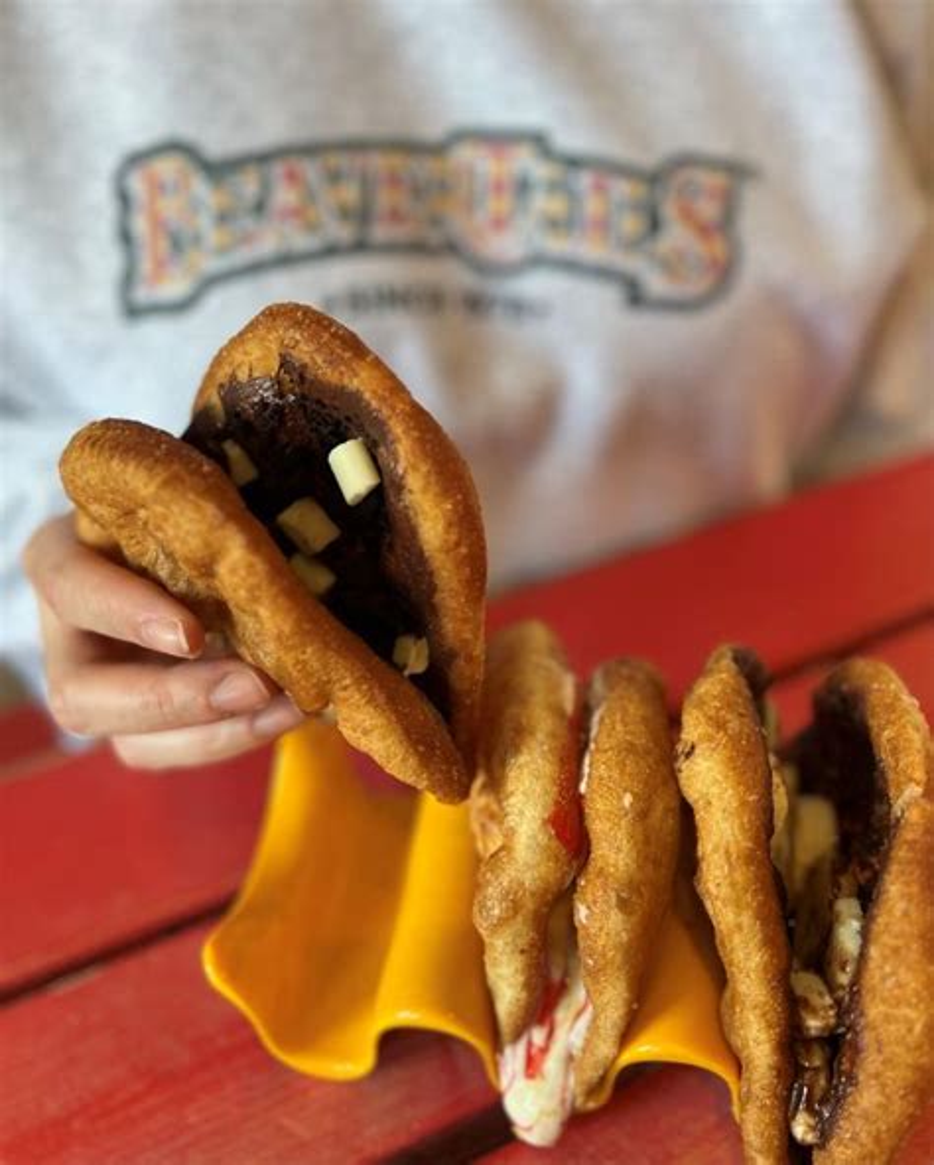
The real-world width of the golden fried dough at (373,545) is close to 7cm.
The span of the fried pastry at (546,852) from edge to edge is 5cm.
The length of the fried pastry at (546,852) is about 12cm.
